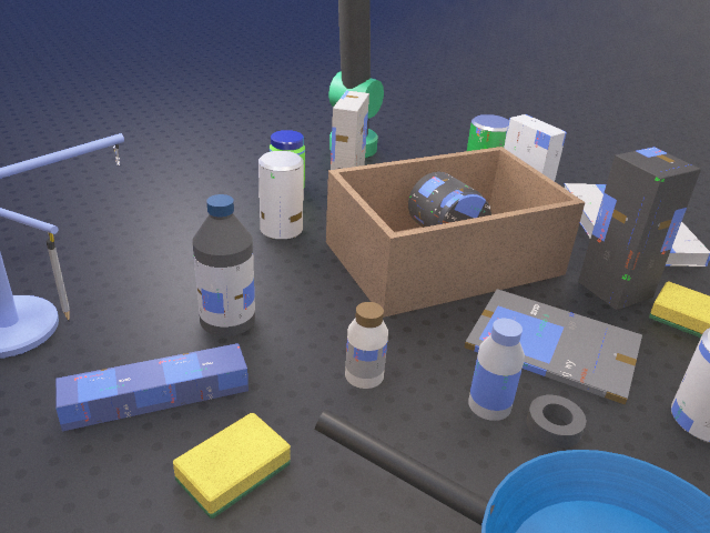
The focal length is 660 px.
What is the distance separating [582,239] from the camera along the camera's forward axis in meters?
1.060

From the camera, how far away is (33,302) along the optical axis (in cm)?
82.2

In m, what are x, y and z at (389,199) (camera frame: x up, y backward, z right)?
(0.102, -1.003, 0.053)

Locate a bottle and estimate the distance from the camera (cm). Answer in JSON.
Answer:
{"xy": [497, 371], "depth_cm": 67.8}

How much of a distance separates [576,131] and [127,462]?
119.6 cm

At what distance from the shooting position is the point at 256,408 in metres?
0.712

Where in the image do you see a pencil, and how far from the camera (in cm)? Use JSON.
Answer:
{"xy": [58, 278], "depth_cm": 65.8}

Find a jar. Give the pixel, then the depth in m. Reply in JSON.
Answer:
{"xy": [445, 201], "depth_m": 0.911}

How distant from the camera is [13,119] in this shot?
52.99 inches

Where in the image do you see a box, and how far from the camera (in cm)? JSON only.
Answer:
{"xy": [350, 130], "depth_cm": 104.1}

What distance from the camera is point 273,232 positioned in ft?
3.265

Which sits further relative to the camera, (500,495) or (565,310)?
(565,310)

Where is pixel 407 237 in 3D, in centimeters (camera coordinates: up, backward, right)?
(3.6, -80.3, 6.4)

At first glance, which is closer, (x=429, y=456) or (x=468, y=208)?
(x=429, y=456)

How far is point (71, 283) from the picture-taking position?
883 millimetres

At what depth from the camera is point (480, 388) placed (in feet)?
2.301

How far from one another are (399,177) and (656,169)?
1.156ft

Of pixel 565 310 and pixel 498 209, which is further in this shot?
pixel 498 209

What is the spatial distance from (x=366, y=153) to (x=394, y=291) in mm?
496

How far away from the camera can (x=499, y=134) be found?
1152mm

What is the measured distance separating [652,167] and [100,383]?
0.694 metres
